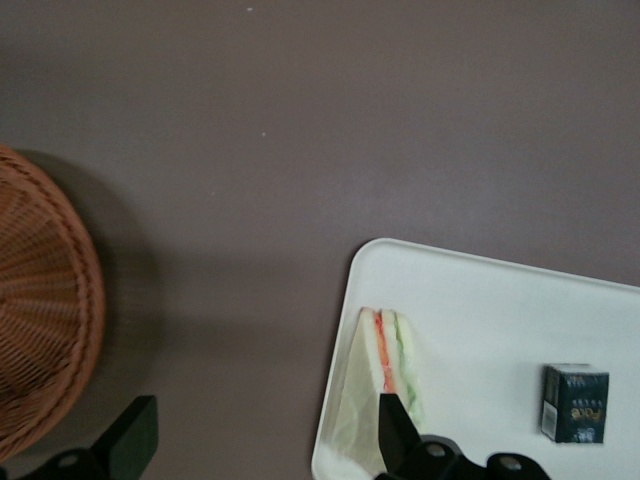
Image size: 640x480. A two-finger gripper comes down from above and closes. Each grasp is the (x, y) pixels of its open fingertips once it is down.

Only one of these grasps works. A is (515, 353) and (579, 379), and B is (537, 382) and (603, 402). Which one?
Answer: B

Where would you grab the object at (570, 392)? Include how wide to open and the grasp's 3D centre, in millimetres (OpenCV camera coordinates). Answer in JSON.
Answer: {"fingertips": [[547, 440], [555, 359]], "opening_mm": 87, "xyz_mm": [238, 162, 401]}

